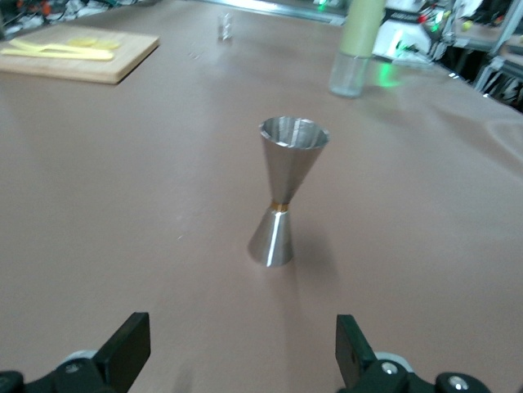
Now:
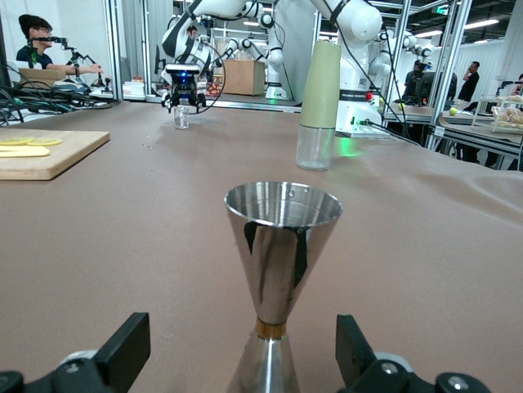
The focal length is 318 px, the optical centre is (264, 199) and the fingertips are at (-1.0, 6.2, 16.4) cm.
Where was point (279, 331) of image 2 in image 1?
[284, 206]
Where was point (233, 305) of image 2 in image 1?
[257, 194]
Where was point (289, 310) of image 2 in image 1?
[291, 196]
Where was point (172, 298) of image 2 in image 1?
[212, 187]
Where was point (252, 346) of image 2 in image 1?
[267, 216]
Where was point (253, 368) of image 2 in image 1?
[266, 228]
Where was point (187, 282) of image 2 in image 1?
[223, 177]
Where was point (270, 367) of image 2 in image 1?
[275, 228]
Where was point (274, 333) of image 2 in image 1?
[281, 207]
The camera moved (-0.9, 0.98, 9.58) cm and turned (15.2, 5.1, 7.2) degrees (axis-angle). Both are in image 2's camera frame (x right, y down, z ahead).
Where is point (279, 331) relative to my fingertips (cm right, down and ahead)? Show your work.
Match in image 1: (284, 206)
Lens distortion: small
Without the rotation = (284, 206) rotated by (-15.2, -5.1, -7.2) degrees = (262, 292)
Shift in y = 292 - 331 = -39 px
Pixels from centre = 292 - 199 = 93 px
Depth = (focal length * move down - pixels from centre * move ahead) / shift = (318 * 0.98 - 93 * 9.58) / (-39) = (311.64 - 890.94) / (-39) = -579.3 / (-39) = 14.9 cm
Right of the camera = (x - centre x) * depth / focal length = (279 - 264) * 14.9 / 318 = 0.7 cm
Down from the camera = (y - centre y) * depth / focal length = (331 - 199) * 14.9 / 318 = 6.2 cm
Offset = (right, down, depth) - fingertips = (0.7, 6.2, 14.9) - (-1.0, 6.2, 16.4) = (1.7, 0.0, -1.5) cm
Between the fingers? yes
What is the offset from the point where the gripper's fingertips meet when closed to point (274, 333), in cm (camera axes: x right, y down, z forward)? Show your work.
Match in image 1: (281, 207)
Lens distortion: small
Without the rotation = (281, 207) rotated by (-15.2, -5.1, -7.2) degrees = (259, 293)
Shift in y = 293 - 333 = -40 px
Pixels from centre = 293 - 199 = 94 px
Depth = (focal length * move down - pixels from centre * move ahead) / shift = (318 * 0.98 - 94 * 9.58) / (-40) = (311.64 - 900.52) / (-40) = -588.88 / (-40) = 14.7 cm
Right of the camera = (x - centre x) * depth / focal length = (274 - 264) * 14.7 / 318 = 0.5 cm
Down from the camera = (y - centre y) * depth / focal length = (333 - 199) * 14.7 / 318 = 6.2 cm
Offset = (right, down, depth) - fingertips = (0.5, 6.2, 14.7) - (-1.0, 6.2, 16.4) = (1.5, 0.0, -1.7) cm
Between the fingers? yes
